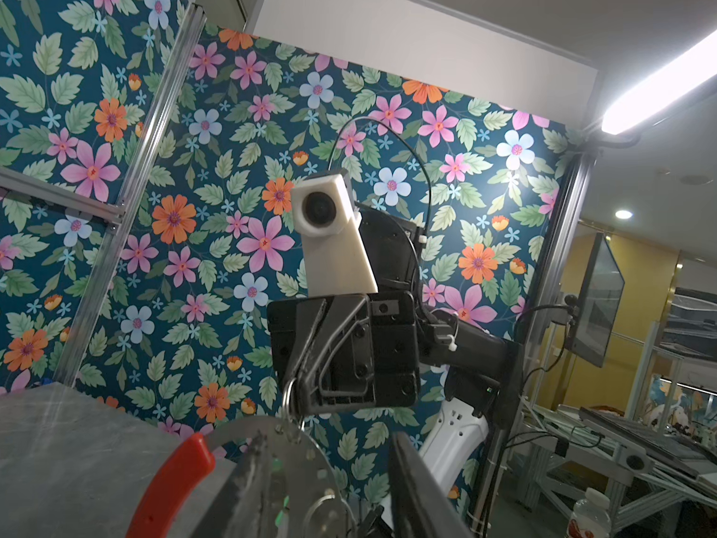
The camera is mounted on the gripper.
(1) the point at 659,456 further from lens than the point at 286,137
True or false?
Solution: False
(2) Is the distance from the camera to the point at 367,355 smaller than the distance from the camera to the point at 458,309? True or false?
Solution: True
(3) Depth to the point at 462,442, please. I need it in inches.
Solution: 18.5 inches
